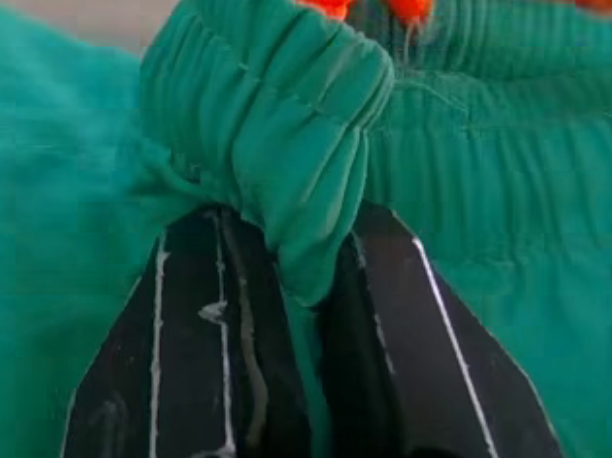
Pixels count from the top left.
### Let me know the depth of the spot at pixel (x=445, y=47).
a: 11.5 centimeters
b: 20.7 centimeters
a

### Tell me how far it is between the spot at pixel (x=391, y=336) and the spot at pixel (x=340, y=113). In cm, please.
2.3 centimeters

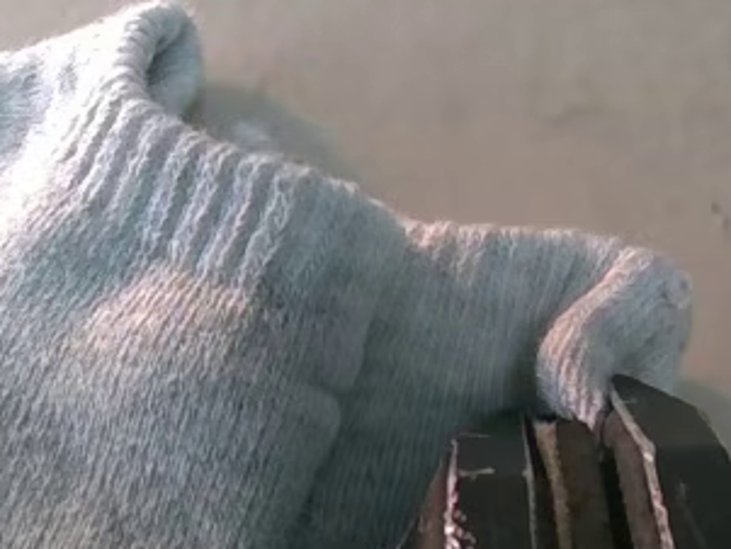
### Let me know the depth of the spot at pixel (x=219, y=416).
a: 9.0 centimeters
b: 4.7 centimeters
a

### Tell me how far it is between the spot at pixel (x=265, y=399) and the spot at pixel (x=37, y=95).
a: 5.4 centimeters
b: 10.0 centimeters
a

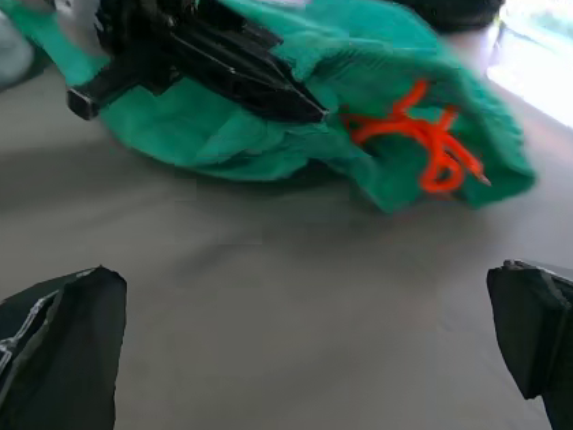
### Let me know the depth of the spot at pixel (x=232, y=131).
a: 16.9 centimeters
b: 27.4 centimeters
b

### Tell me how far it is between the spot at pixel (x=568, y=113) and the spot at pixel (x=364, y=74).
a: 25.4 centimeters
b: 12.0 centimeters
a

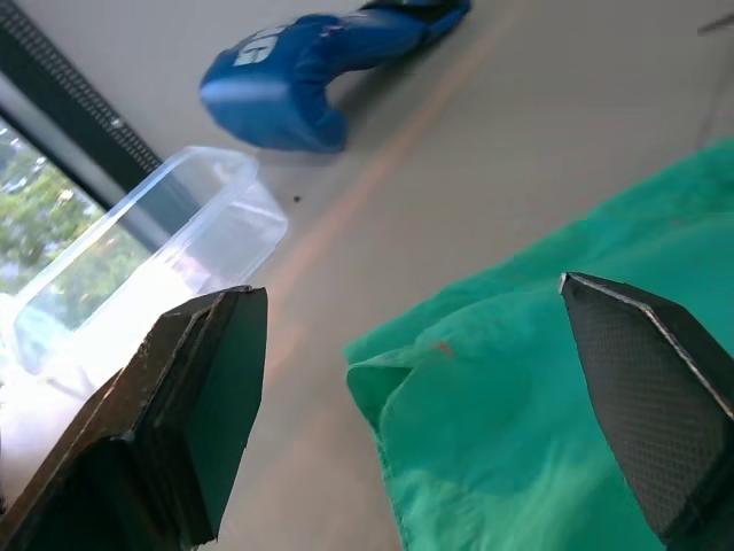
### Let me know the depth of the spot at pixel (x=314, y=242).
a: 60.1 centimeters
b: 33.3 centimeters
b

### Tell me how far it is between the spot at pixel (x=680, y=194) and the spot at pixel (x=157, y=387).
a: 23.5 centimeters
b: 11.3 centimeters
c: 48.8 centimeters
a

